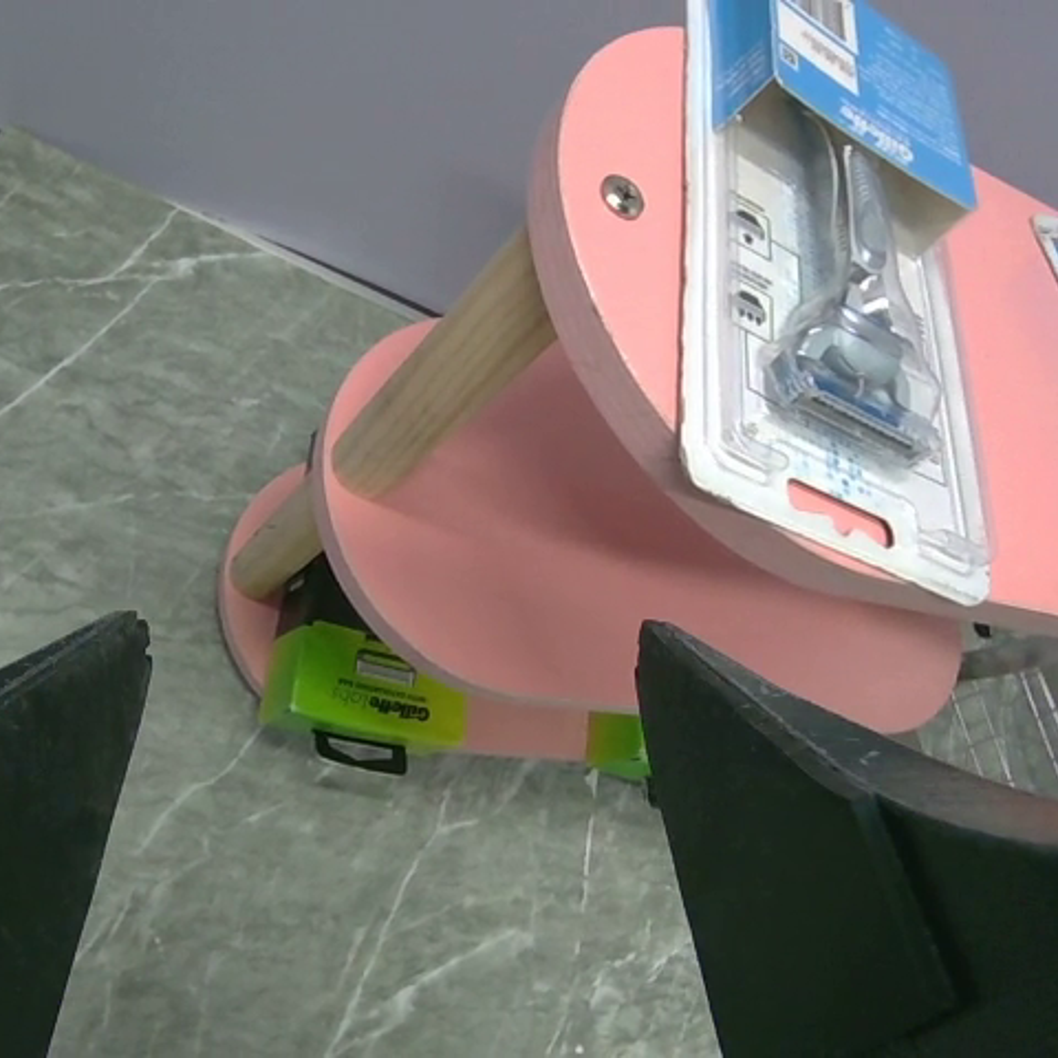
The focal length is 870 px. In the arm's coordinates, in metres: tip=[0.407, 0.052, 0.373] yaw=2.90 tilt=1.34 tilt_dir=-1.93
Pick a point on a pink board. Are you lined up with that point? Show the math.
Pink board: at (512, 567)
Spot straight below the gripper: (100, 825)
Error right in the image: about 0.128 m
Error up in the image: about 0.096 m
Image right, in the arm's axes = (cos(yaw), sin(yaw)) = (cos(2.90), sin(2.90)) = (-0.971, 0.239)
Image up, in the arm's axes = (-sin(yaw), cos(yaw)) = (-0.239, -0.971)
Move = error right * image right + error up * image up = 0.128 * (-0.971, 0.239) + 0.096 * (-0.239, -0.971) = (-0.147, -0.063) m
Target = tip + move = (0.407, 0.052) + (-0.147, -0.063) = (0.260, -0.011) m
Distance to move = sqrt((-0.147)^2 + (-0.063)^2) = 0.160 m
Lined up (within 0.02 m)? 0.160 >= 0.02, so no
